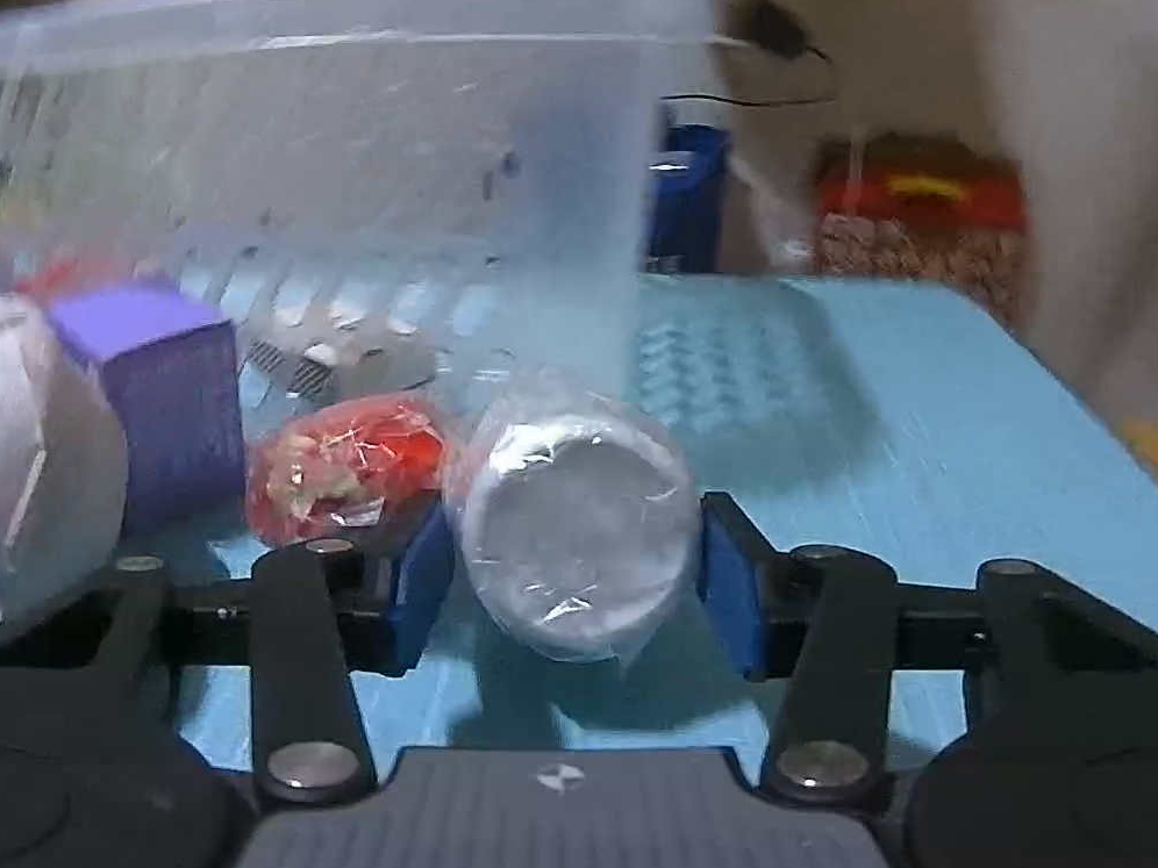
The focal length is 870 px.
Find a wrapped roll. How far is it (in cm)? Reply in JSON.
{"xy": [579, 529], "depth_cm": 12.3}
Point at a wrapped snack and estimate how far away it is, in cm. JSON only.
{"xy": [347, 476], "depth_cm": 14.8}
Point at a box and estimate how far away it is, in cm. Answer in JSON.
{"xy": [166, 413], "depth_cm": 18.6}
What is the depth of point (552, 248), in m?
0.209
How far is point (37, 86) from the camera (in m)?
0.190
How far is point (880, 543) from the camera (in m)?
0.203
